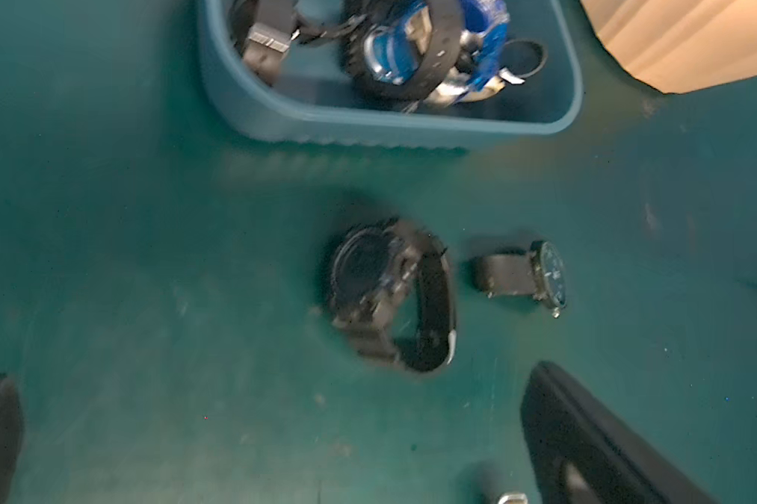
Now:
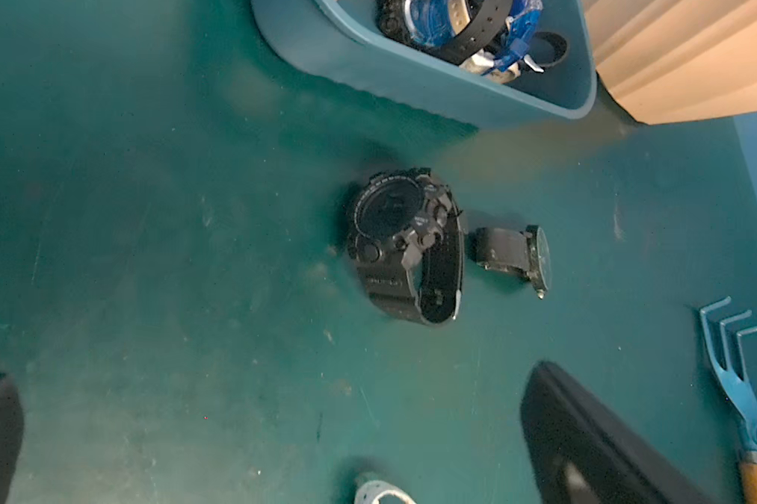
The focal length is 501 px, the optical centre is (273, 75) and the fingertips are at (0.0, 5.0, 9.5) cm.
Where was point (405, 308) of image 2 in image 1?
[389, 363]
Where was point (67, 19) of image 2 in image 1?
[28, 145]
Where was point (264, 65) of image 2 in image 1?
[227, 139]
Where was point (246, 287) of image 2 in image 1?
[229, 366]
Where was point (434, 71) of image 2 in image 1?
[383, 126]
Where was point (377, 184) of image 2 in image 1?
[350, 240]
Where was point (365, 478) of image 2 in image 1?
out of view
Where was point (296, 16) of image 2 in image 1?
[238, 99]
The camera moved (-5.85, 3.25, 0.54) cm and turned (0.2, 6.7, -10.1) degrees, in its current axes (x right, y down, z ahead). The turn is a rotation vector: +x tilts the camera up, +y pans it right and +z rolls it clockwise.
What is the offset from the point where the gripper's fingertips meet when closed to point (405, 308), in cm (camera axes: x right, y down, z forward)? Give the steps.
Same point in image 1: (389, 363)
Lens distortion: small
Without the rotation = (389, 363) rotated by (-0.2, -6.7, 10.1) degrees = (278, 372)
Disparity in x = 278 − 405 = -127 px
Pixels from centre = 278 − 273 = 5 px
Depth = (focal length × move right − pixels from centre × move ahead) / disparity = (501 × (-5.85) − 5 × 0.54) / (-127) = (-2930.85 − 2.7) / (-127) = -2933.55 / (-127) = 23.1 cm
Right of the camera ≈ 6.1 cm
Down from the camera ≈ 10.0 cm
From the fingertips = (right, down, depth) − fingertips = (6.1, 10.0, 23.1) − (0.0, 5.0, 9.5) = (6.1, 5.0, 13.6) cm
Between the fingers? no
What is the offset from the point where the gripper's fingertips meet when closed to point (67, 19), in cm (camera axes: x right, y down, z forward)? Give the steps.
Same point in image 1: (28, 145)
Lens distortion: small
Without the rotation = (28, 145) rotated by (-0.2, -6.7, 10.1) degrees = (-59, 99)
Disparity in x = -59 − 67 = -126 px
Pixels from centre = -59 − 273 = -332 px
Depth = (focal length × move right − pixels from centre × move ahead) / disparity = (501 × (-5.85) − (-332) × 0.54) / (-126) = (-2930.85 − (-179.28)) / (-126) = -2751.57 / (-126) = 21.8 cm
Right of the camera ≈ -8.9 cm
Down from the camera ≈ -2.3 cm
From the fingertips = (right, down, depth) − fingertips = (-8.9, -2.3, 21.8) − (0.0, 5.0, 9.5) = (-8.9, -7.3, 12.3) cm
Between the fingers? no
